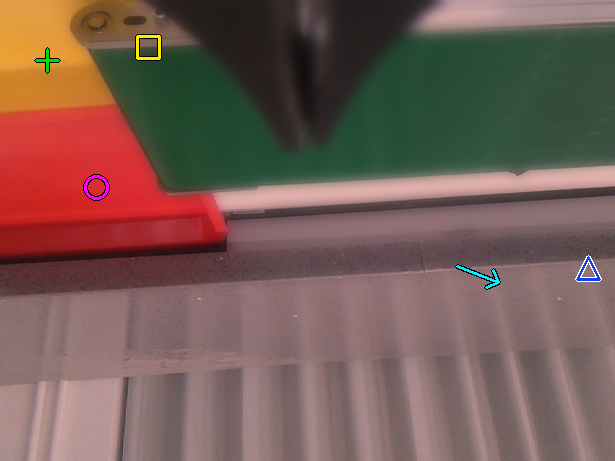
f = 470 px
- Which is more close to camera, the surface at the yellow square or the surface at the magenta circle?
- the surface at the yellow square
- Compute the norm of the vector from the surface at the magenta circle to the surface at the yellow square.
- 29.2cm
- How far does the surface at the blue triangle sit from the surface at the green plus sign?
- 57.7cm
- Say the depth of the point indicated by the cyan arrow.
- 58.4cm
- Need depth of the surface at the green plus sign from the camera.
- 33.9cm
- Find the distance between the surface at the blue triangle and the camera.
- 55.5cm
